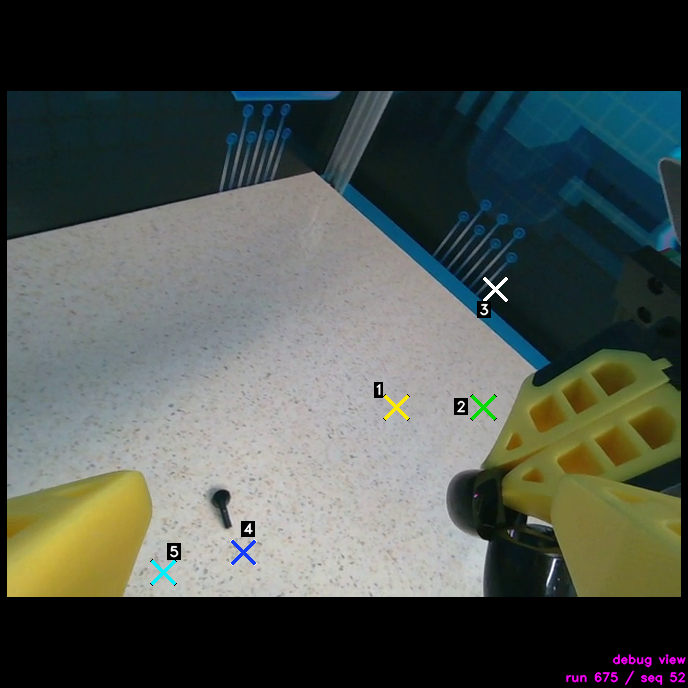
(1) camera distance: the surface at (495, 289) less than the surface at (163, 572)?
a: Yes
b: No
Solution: b: No
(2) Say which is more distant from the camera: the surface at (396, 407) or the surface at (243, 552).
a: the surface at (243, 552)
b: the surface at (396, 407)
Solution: b: the surface at (396, 407)
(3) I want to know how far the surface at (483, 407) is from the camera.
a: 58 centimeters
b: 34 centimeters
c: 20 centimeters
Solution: a: 58 centimeters
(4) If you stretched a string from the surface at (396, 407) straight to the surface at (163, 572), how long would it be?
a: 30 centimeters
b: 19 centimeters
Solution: a: 30 centimeters
